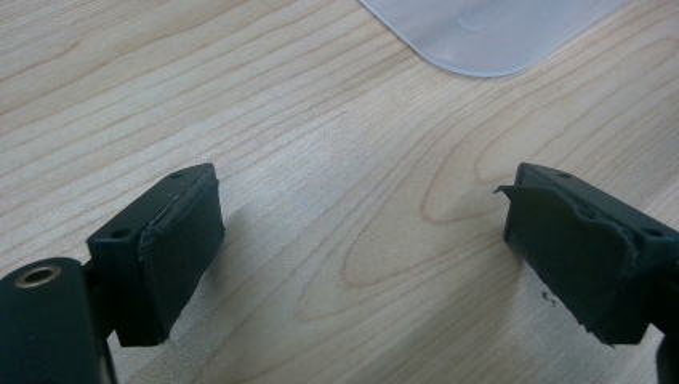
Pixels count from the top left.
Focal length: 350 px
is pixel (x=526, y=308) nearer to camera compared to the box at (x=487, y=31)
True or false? True.
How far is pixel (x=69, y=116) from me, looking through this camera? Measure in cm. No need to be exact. 12cm.
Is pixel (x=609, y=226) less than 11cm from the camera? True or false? True.
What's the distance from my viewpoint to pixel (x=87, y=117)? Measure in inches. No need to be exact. 5in.
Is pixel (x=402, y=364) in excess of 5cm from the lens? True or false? True.
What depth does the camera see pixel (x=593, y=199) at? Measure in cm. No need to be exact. 7cm.
